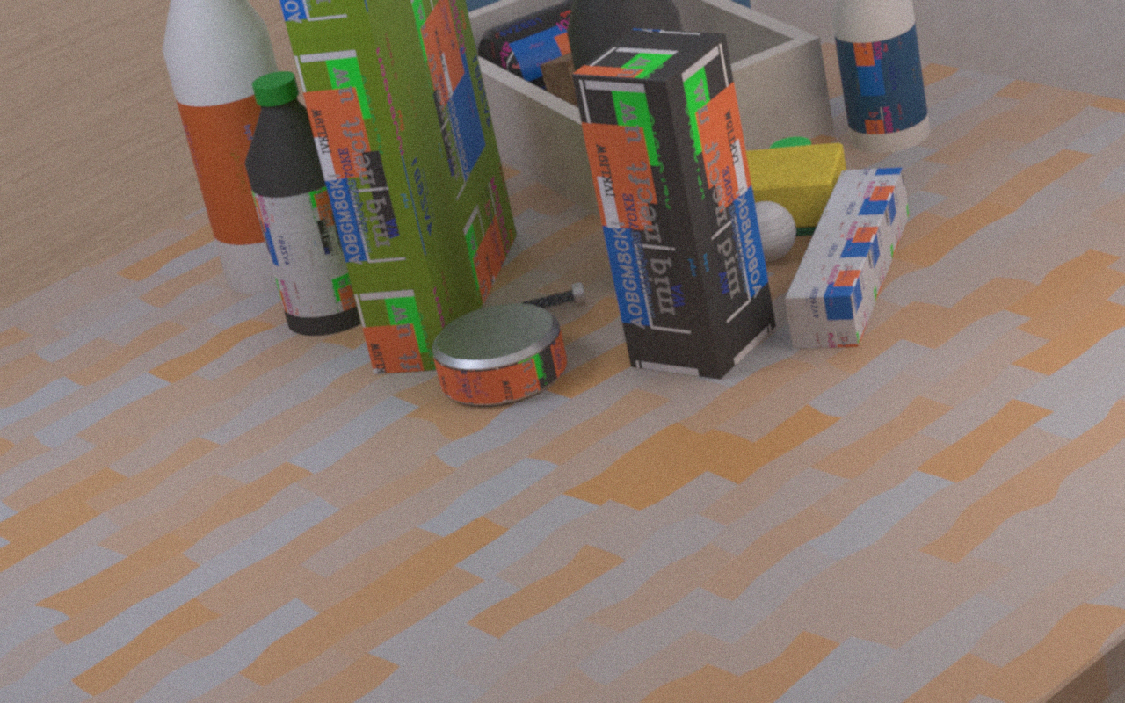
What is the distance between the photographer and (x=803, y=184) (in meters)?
1.848

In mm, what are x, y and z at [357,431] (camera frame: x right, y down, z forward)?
(-133, 52, 1736)

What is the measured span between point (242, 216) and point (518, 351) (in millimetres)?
308

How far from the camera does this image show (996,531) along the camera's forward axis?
4.881ft

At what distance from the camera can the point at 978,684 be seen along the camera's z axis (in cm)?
136.4

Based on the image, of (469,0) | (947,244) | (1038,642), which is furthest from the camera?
(469,0)

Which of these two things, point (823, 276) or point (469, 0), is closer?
point (823, 276)

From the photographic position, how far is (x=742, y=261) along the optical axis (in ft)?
5.606

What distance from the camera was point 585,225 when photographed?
1.952 m

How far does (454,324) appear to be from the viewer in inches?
69.59

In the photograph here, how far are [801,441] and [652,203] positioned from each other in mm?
177

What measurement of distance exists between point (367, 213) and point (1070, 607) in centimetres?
56.4

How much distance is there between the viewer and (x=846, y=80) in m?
1.955

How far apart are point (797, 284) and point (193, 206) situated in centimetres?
280.5

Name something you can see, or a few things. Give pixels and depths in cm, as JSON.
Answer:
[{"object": "bolt", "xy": [561, 298], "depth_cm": 183.2}]

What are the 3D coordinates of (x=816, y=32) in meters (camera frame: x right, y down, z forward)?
(0.233, -0.292, 2.449)

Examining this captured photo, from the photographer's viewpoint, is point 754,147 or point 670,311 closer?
point 670,311

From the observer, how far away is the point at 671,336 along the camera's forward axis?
1709 mm
